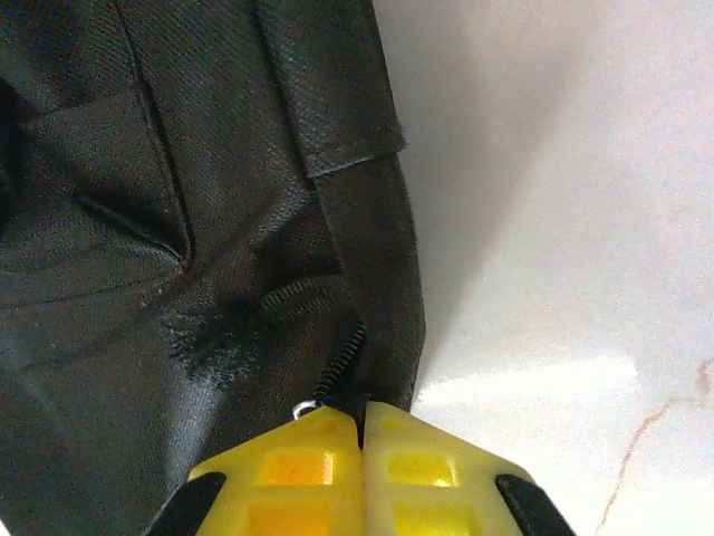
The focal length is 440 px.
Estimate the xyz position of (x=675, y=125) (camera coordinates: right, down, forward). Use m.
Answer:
(0.084, -0.037, 0.113)

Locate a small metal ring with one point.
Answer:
(301, 409)

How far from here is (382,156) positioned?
0.120 m

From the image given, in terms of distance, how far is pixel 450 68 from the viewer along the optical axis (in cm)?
12.9

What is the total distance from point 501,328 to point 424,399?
0.147ft

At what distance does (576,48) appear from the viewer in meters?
0.116

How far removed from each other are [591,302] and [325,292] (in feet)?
0.280

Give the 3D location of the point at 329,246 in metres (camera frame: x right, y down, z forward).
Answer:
(-0.008, -0.007, 0.144)

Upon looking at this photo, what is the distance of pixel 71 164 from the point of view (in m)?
0.155

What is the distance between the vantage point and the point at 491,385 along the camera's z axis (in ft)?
0.525

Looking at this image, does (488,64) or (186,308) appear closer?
(488,64)

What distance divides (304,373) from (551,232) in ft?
0.319

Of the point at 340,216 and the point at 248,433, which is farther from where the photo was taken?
the point at 248,433

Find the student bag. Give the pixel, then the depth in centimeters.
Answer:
[167, 201], 15.2 centimeters

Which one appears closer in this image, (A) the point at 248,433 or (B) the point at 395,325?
(B) the point at 395,325

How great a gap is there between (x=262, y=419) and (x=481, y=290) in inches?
3.83

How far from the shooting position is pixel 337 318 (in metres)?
0.151

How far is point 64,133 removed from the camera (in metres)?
0.152

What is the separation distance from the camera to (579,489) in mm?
160
